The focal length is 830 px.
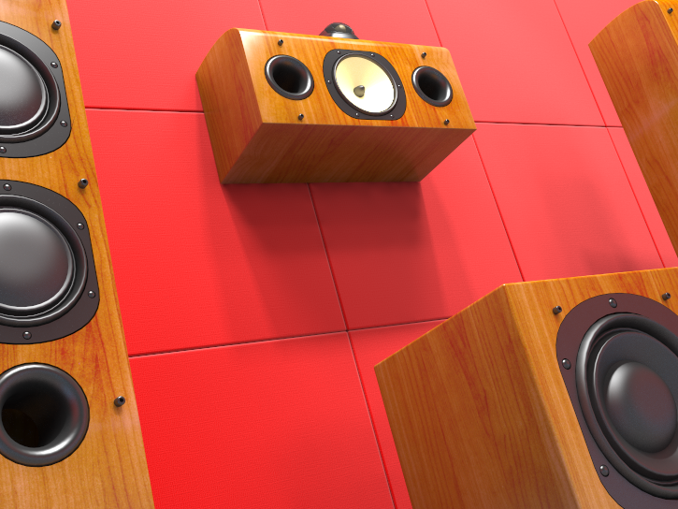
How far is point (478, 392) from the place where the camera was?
1.10 meters

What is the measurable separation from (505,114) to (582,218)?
33 centimetres

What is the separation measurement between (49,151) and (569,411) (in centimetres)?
68

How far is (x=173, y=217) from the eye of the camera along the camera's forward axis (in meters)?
1.58

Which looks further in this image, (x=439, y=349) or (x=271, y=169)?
(x=271, y=169)

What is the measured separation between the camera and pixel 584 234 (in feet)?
6.85

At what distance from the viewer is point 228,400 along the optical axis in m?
1.48

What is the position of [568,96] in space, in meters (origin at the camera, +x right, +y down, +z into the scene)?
(0.64, -0.44, 2.30)

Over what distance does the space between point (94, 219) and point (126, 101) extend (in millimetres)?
780

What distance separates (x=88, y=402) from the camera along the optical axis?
32.7 inches

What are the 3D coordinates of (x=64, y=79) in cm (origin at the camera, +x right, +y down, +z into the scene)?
(-32, -21, 98)

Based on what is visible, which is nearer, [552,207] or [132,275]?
[132,275]

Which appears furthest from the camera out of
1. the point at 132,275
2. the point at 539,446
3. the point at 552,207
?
the point at 552,207

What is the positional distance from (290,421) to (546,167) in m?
1.02

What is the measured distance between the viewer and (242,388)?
1500 millimetres

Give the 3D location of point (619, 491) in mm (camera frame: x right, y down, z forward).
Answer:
(337, 285, 993)

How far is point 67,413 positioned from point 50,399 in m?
0.03

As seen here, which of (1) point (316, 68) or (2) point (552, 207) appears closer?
(1) point (316, 68)

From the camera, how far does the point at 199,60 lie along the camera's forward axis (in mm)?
1766

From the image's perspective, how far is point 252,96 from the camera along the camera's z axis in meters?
1.50

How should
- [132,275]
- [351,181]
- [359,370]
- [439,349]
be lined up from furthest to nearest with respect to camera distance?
[351,181], [359,370], [132,275], [439,349]

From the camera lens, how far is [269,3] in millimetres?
1928

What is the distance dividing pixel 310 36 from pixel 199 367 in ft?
2.21
